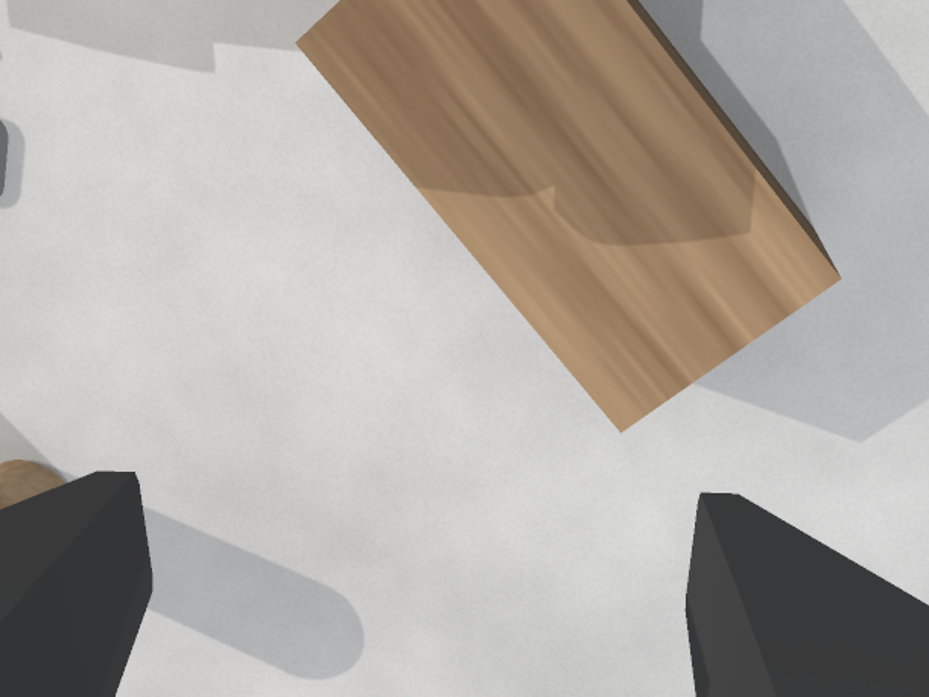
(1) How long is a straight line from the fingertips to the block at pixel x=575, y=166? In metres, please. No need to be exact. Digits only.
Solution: 0.08
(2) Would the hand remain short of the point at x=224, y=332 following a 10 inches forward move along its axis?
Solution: nope
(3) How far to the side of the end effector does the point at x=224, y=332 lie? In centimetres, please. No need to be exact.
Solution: 6 left
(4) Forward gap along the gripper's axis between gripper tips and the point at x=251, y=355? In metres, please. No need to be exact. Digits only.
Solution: 0.12
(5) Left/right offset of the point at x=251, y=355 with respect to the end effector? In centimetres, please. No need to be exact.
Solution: 5 left
